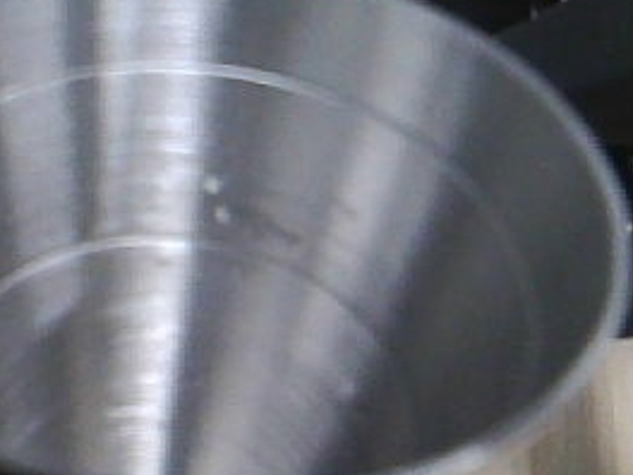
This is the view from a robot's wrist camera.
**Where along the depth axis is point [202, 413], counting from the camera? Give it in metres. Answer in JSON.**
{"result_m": 0.096}

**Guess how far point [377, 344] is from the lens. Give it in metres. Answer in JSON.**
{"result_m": 0.090}

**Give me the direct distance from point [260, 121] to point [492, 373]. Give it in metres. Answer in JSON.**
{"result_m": 0.025}

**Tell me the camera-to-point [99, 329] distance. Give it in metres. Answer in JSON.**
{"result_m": 0.093}

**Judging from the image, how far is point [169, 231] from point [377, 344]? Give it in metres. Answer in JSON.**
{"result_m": 0.018}

